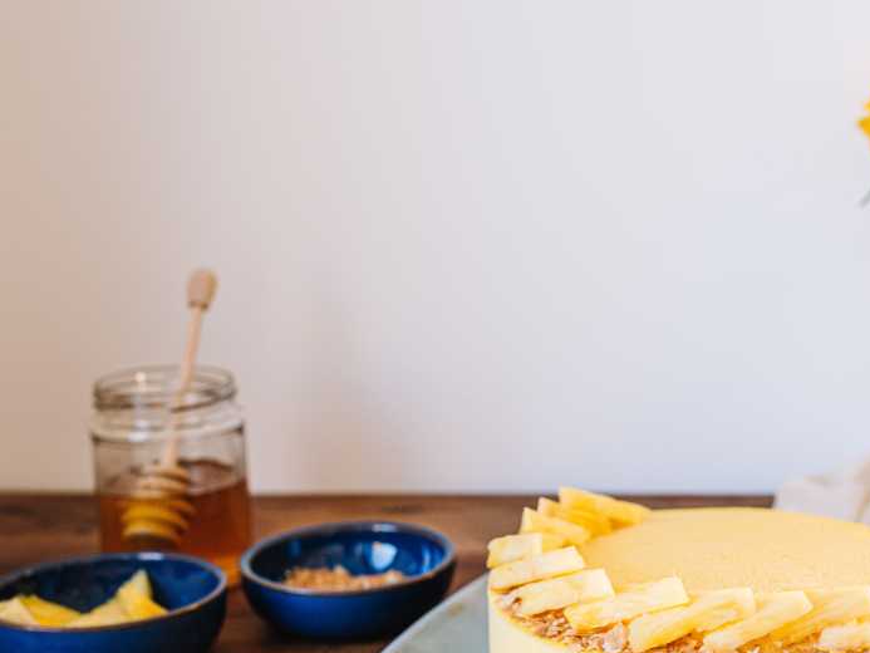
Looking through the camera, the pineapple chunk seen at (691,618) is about 92.4 cm away.
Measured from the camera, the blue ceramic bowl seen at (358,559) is 116.0 cm away.
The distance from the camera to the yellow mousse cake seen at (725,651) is 92.0 cm.
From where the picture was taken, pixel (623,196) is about 129.4 cm away.
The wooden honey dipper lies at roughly 116.1 cm from the camera.
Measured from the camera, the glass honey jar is 116.8 cm away.
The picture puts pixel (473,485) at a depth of 135.4 cm.
